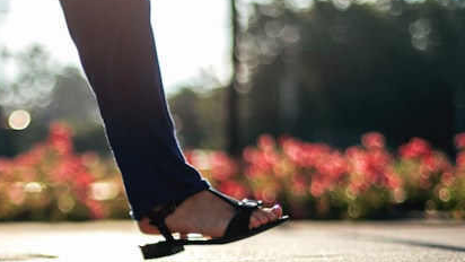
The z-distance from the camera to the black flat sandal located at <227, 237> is 2.5 metres.
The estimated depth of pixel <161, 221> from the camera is 2.5 metres.
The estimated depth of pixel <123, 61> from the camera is 2.5 metres.
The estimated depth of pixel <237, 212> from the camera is 2.5 metres.
